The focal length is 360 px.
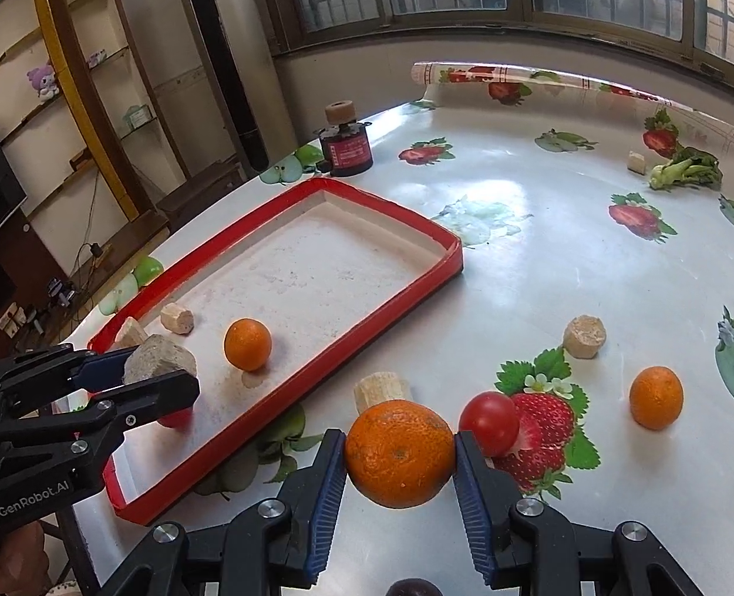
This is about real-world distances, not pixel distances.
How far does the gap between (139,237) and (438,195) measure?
1.774 meters

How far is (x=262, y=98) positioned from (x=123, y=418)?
6.624 feet

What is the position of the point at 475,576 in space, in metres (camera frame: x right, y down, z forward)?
(0.049, 0.128, 0.125)

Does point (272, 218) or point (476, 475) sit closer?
point (476, 475)

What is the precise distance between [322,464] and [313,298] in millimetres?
196

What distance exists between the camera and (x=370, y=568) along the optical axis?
0.458 feet

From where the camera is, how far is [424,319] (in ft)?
0.798

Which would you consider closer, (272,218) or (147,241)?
(272,218)

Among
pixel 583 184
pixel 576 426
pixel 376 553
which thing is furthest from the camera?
pixel 583 184

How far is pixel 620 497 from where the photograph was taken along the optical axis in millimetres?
130

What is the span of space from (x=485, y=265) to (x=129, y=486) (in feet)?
1.034

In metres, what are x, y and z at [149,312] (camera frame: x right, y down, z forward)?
(-0.218, 0.007, 0.315)

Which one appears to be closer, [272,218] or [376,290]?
[376,290]

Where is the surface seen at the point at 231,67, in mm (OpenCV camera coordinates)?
(-707, -1201, 1492)

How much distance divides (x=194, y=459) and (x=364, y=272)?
18.4 centimetres

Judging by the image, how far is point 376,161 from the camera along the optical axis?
17.71 inches

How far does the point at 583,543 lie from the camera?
0.177ft

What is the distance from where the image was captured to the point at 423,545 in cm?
14.3

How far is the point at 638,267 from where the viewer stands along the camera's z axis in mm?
234

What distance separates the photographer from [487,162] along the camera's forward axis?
39.1cm

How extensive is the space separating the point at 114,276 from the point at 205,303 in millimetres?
1590

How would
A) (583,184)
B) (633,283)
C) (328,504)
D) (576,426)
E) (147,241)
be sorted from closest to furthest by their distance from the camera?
(328,504) → (576,426) → (633,283) → (583,184) → (147,241)

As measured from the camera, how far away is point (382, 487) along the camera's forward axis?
0.314ft
